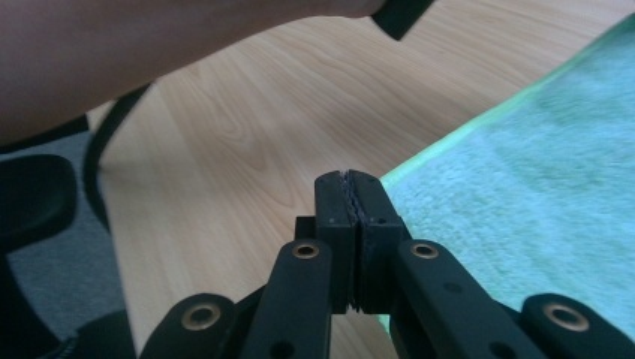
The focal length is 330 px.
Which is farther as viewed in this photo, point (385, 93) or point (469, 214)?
point (385, 93)

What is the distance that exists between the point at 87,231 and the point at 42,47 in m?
1.083

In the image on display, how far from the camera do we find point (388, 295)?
78 mm

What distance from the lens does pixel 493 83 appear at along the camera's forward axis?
0.887 ft

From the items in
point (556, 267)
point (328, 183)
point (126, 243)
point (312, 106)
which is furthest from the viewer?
point (312, 106)

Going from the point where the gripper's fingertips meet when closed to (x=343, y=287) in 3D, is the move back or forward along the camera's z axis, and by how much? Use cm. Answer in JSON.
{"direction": "back", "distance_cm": 3.4}

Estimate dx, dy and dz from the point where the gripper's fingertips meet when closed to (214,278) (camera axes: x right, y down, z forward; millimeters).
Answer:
(-62, 46, 58)

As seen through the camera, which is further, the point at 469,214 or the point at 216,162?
the point at 216,162

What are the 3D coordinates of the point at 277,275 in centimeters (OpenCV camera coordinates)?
(-0.7, 1.9, 6.2)

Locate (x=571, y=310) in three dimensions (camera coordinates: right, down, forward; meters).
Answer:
(0.044, 0.023, 0.055)

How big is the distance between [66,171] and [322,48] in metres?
0.254

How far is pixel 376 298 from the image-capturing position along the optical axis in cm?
7.8

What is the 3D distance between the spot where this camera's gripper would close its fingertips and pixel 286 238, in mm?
80

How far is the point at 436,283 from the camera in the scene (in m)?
0.060

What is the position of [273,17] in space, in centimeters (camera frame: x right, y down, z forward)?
(-2.2, -8.2, 16.4)

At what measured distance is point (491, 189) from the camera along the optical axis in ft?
0.619

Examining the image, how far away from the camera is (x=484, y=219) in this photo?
0.583ft

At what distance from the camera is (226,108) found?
276mm

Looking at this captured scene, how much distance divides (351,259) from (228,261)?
11.7cm

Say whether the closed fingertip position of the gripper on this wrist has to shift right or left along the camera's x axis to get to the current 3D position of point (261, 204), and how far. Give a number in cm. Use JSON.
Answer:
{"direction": "left", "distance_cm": 4.3}

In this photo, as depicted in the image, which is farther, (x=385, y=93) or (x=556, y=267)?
(x=385, y=93)

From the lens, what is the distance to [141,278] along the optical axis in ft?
0.570

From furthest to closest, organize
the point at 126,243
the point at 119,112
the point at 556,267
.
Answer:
1. the point at 119,112
2. the point at 126,243
3. the point at 556,267

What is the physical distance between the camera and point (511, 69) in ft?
0.929

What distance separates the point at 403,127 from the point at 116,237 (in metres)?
0.204

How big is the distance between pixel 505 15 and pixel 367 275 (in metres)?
0.396

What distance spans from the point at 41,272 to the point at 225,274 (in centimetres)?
108.7
